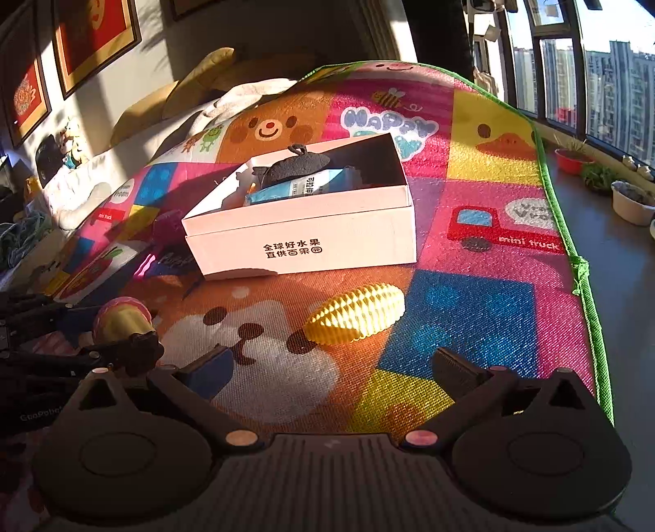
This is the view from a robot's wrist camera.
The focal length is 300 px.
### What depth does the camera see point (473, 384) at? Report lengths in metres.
0.085 m

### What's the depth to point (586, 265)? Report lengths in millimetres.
191 mm

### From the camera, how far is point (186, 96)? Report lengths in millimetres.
984 mm

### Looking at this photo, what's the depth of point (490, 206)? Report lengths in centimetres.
30.0 cm

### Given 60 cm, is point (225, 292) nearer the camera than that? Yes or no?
Yes

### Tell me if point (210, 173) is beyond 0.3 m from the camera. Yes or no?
Yes

